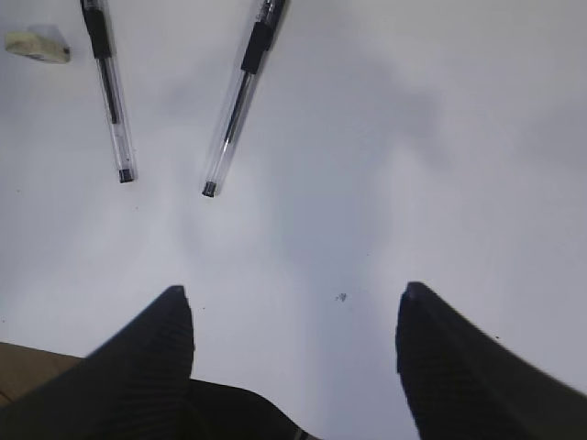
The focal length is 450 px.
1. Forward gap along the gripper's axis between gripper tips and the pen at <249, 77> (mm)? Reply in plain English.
It's 191 millimeters.
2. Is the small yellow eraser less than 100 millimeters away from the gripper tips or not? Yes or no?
no
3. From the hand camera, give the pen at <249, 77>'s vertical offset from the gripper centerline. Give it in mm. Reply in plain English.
Jog 28 millimeters up.
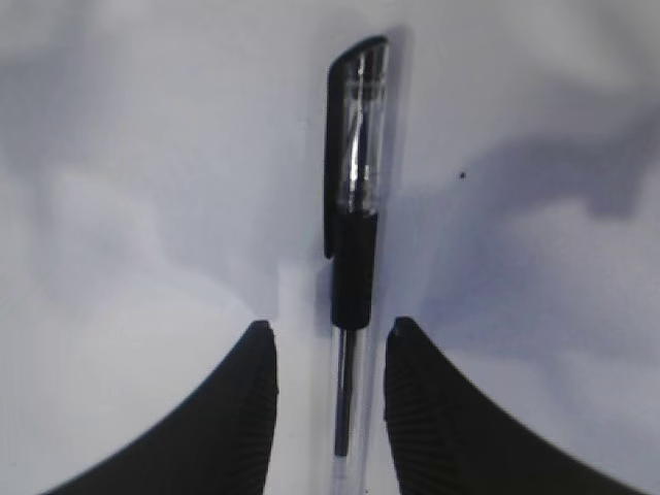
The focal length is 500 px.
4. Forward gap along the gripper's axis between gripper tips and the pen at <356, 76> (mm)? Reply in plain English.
It's 10 millimeters.
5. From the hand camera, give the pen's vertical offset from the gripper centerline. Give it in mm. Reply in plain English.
Jog 58 millimeters up.
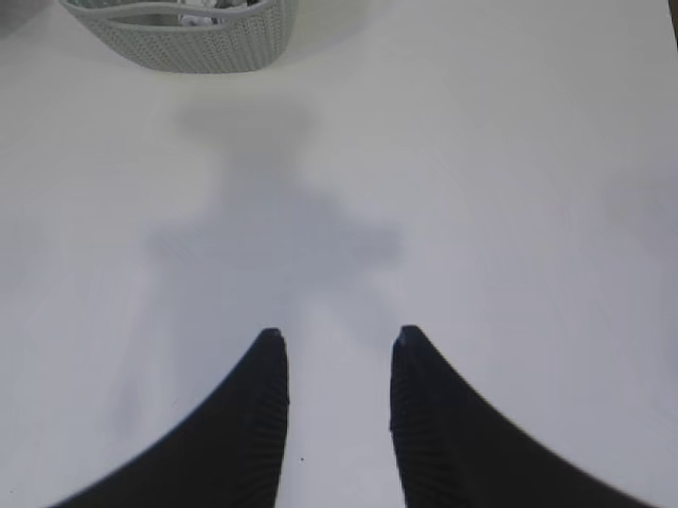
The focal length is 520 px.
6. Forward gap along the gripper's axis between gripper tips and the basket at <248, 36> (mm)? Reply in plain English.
It's 246 millimeters.
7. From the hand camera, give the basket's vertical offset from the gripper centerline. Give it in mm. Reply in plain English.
Jog 51 millimeters up.
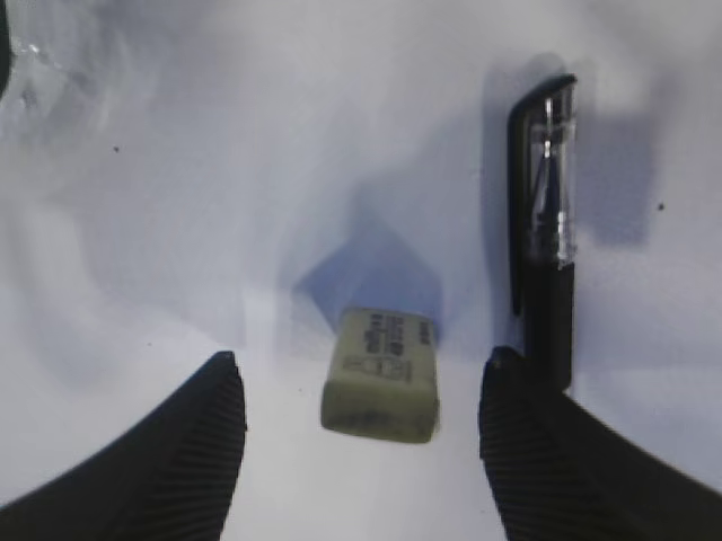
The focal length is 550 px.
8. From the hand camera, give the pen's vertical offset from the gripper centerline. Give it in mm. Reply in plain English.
Jog 25 millimeters up.
